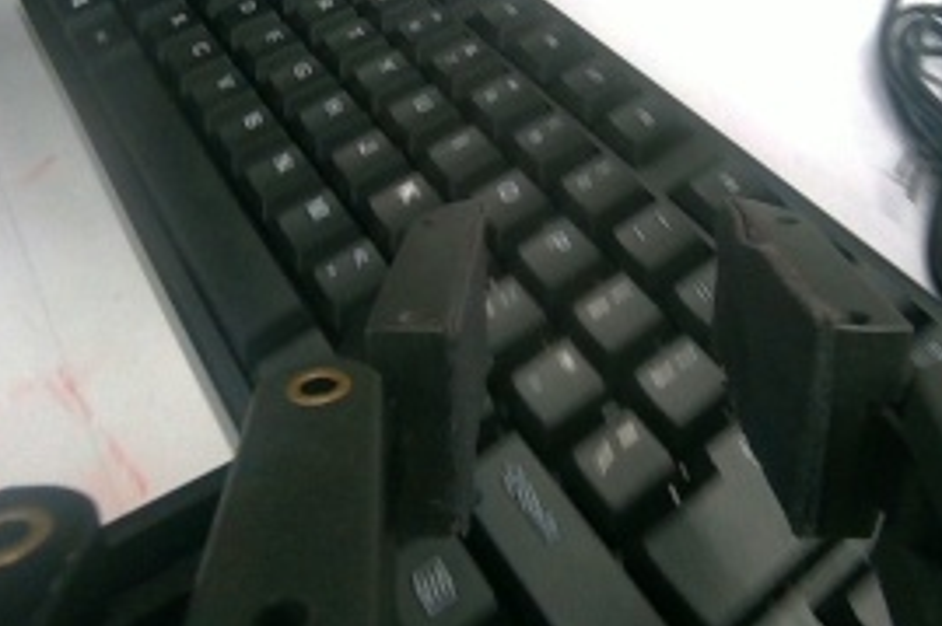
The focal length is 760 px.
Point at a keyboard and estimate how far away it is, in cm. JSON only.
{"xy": [327, 82], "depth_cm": 20.5}
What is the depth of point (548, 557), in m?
0.13
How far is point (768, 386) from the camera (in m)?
0.08
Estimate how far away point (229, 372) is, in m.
0.16
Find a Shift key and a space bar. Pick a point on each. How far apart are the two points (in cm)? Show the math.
Shift key: at (583, 599), depth ≈ 12.2 cm
Space bar: at (260, 313), depth ≈ 16.0 cm
Difference in the image plane ≈ 7.7 cm
Depth difference = 16.0 − 12.2 = 3.8 cm
Straight-line distance = √(difference in the image plane² + depth difference²) = √(7.7² + 3.8²) = 8.6 cm
